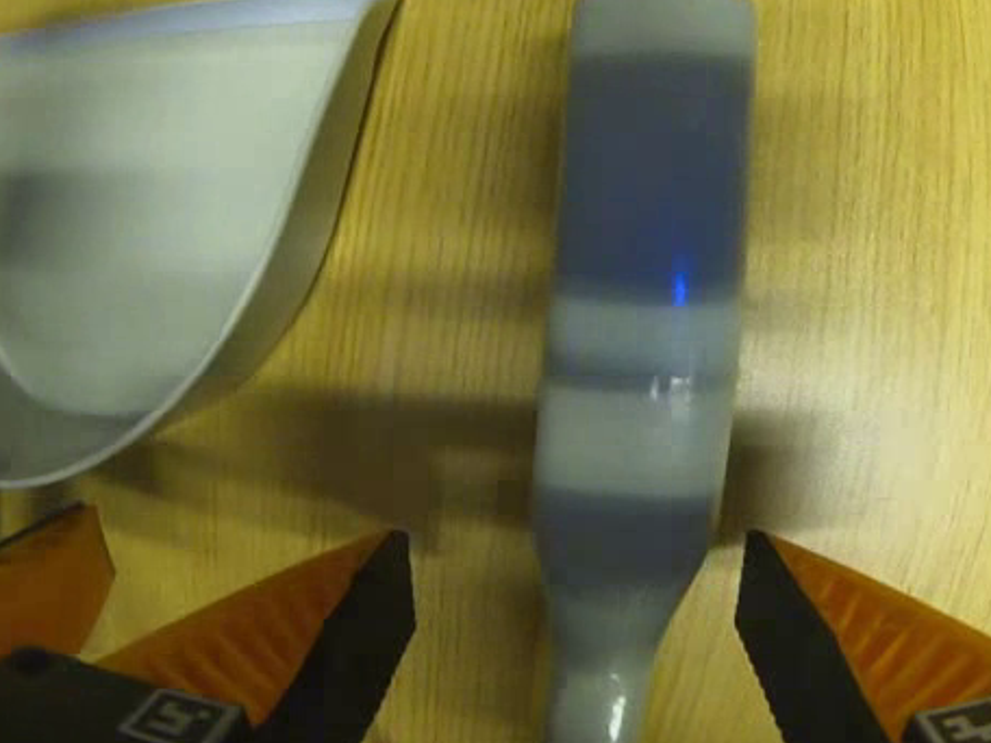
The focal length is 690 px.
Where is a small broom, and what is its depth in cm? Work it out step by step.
Location: (650, 233)
Edges: (532, 457), (725, 474)
Apparent span = √((725 − 532)² + (474 − 457)²) = 194 px
True span ≈ 4.0 cm
Distance from the camera = focal length × true span ÷ apparent span = 690 × 4.0 ÷ 194 = 14.2 cm
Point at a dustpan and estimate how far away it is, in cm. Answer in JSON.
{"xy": [111, 233], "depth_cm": 19.2}
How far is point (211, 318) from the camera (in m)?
0.19
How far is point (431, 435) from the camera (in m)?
0.18
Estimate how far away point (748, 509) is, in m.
0.17
